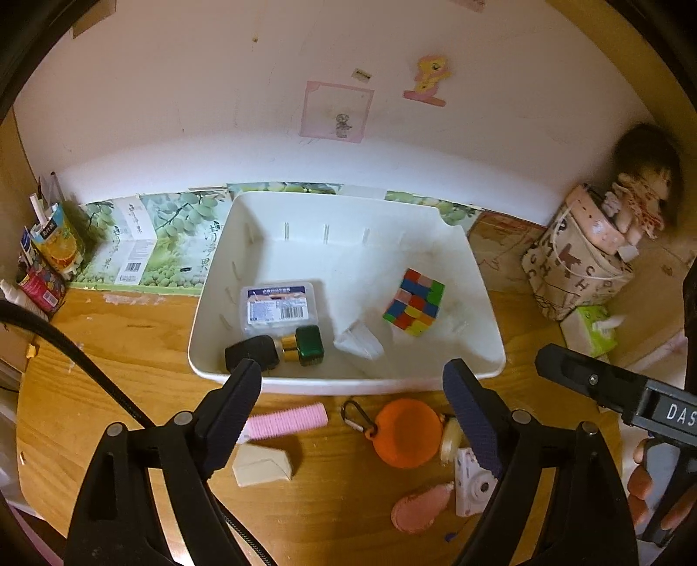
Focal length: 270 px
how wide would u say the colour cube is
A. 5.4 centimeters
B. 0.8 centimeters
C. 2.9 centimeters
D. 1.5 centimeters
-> A. 5.4 centimeters
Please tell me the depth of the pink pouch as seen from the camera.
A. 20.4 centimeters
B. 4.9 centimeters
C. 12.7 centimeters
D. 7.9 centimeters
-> A. 20.4 centimeters
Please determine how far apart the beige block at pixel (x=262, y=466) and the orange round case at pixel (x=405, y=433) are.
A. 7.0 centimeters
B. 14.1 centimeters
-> B. 14.1 centimeters
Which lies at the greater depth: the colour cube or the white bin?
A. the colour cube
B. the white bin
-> A. the colour cube
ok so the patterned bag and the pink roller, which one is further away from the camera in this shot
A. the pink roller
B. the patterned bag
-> B. the patterned bag
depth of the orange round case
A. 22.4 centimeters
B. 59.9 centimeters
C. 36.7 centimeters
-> A. 22.4 centimeters
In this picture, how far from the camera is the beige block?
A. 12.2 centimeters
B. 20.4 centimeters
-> B. 20.4 centimeters
